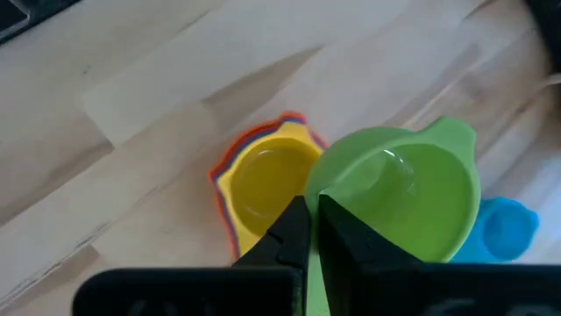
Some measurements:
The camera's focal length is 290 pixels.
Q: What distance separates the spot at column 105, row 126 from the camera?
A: About 20.5 cm.
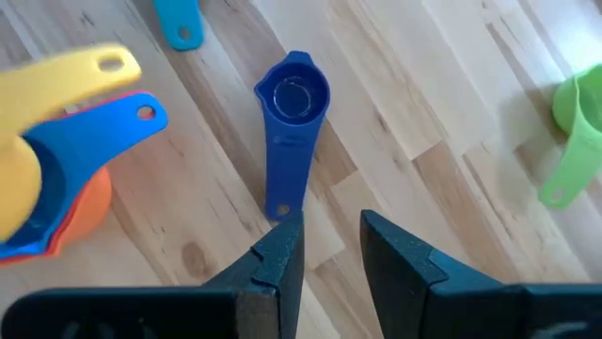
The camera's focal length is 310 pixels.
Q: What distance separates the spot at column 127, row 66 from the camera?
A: About 14.8 cm.
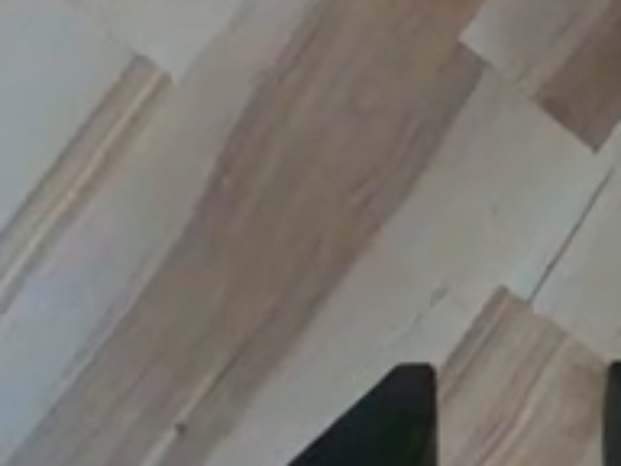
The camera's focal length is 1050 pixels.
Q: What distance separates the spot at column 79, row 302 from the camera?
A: About 24.4 cm.
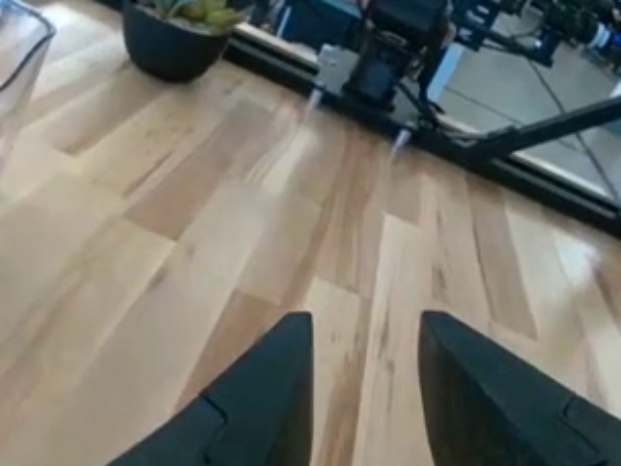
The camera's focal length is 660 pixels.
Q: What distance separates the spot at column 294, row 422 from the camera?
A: About 7.5 cm.
